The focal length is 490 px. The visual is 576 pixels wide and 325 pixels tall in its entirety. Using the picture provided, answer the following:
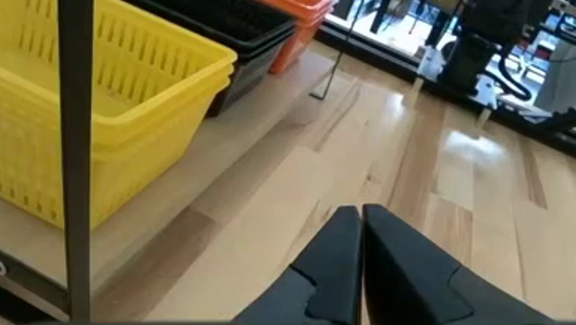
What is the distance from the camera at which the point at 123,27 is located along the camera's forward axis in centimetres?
28.3

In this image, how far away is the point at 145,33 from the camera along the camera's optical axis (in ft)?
0.915

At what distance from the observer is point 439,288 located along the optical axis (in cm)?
6.7

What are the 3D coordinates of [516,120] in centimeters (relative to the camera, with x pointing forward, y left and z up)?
(70.0, -34.1, 6.2)

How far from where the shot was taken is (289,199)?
37.9 centimetres

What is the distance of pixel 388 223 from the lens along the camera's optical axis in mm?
93

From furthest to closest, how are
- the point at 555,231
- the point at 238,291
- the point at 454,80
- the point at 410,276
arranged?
the point at 454,80
the point at 555,231
the point at 238,291
the point at 410,276

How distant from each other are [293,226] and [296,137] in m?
0.134

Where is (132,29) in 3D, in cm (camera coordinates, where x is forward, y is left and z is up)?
(28.1, 8.9, 7.7)

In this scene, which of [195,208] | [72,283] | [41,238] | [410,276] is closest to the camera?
[410,276]

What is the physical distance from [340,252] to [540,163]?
2.057ft

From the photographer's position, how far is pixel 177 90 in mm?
216

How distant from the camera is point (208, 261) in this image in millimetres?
301

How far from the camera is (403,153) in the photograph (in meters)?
0.513

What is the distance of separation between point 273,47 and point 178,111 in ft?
0.471

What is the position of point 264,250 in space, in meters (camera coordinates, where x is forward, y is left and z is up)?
(0.324, 0.015, -0.058)

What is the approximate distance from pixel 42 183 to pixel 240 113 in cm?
21.4

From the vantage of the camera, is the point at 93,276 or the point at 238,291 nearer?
the point at 93,276

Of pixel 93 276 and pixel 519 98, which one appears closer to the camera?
pixel 93 276

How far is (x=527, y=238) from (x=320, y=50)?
0.400 meters

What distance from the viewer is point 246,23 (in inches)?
15.27

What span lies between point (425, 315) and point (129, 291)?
23.3cm

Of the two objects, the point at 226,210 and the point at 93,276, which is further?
the point at 226,210
